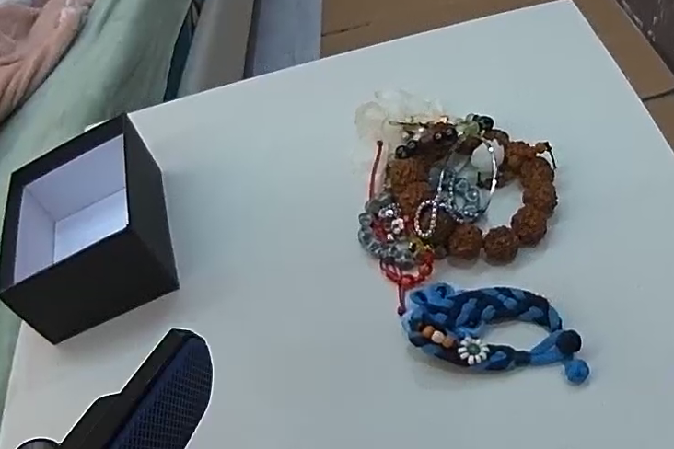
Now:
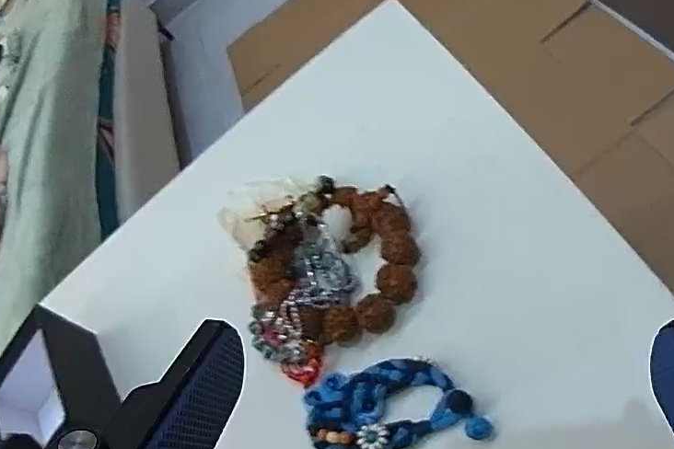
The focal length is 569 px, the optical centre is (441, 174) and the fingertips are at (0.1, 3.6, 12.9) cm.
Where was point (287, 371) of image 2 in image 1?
[388, 270]
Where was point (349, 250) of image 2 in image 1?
[483, 185]
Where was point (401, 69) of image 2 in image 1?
[565, 57]
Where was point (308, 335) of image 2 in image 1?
[433, 240]
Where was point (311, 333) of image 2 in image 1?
[436, 239]
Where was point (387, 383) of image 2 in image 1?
[499, 307]
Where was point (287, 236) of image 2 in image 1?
[435, 150]
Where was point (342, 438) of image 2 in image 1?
[445, 340]
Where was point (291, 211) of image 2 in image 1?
[450, 128]
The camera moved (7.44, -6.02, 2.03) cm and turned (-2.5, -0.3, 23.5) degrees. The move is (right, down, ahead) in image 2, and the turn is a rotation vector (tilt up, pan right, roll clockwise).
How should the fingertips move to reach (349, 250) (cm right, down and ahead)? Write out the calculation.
Match in image 1: (483, 185)
Lens distortion: small
Without the rotation = (483, 185) rotated by (2.5, 0.3, -23.5) degrees = (482, 143)
Parallax in x = 482 - 349 = 133 px
Pixels from centre = 482 - 441 = 41 px
Depth = (focal length * move right - pixels from centre * move ahead) / parallax = (569 * 7.44 - 41 * 2.03) / 133 = (4233.36 - 83.23) / 133 = 4150.13 / 133 = 31.2 cm
Right of the camera ≈ -5.2 cm
Down from the camera ≈ 4.2 cm
From the fingertips = (right, down, depth) - fingertips = (-5.2, 4.2, 31.2) - (0.1, 3.6, 12.9) = (-5.3, 0.6, 18.3) cm
Would closing now pinch that exact spot? no
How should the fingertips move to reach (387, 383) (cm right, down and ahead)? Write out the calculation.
Match in image 1: (499, 307)
Lens distortion: small
Without the rotation = (499, 307) rotated by (2.5, 0.3, -23.5) degrees = (544, 247)
Parallax in x = 544 - 387 = 157 px
Pixels from centre = 544 - 441 = 103 px
Depth = (focal length * move right - pixels from centre * move ahead) / parallax = (569 * 7.44 - 103 * 2.03) / 157 = (4233.36 - 209.09) / 157 = 4024.27 / 157 = 25.6 cm
Right of the camera ≈ -2.6 cm
Down from the camera ≈ 9.9 cm
From the fingertips = (right, down, depth) - fingertips = (-2.6, 9.9, 25.6) - (0.1, 3.6, 12.9) = (-2.7, 6.3, 12.7) cm
Would closing now pinch that exact spot? no
